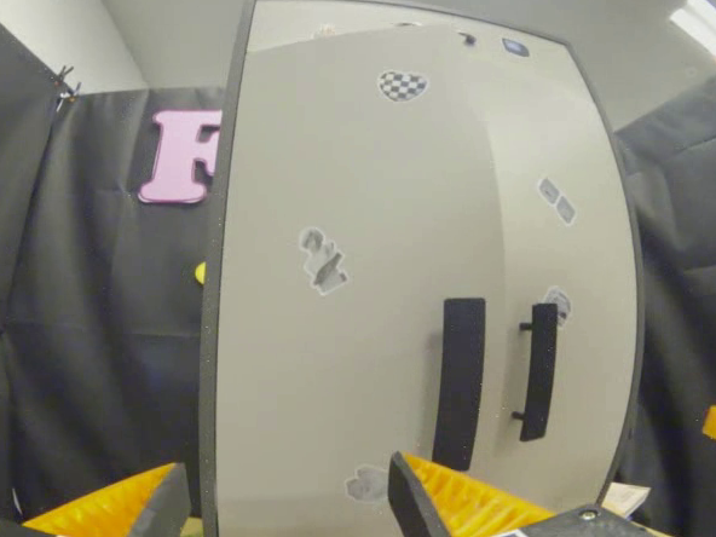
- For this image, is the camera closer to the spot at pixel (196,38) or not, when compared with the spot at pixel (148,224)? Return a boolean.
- false
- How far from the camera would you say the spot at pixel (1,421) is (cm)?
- 55.3 cm
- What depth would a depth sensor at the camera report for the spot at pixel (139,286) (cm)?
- 81.1 cm
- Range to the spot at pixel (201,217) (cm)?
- 89.9 cm
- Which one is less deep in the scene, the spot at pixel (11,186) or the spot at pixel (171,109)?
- the spot at pixel (11,186)
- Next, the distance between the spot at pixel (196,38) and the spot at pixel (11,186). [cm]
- 180.7 cm
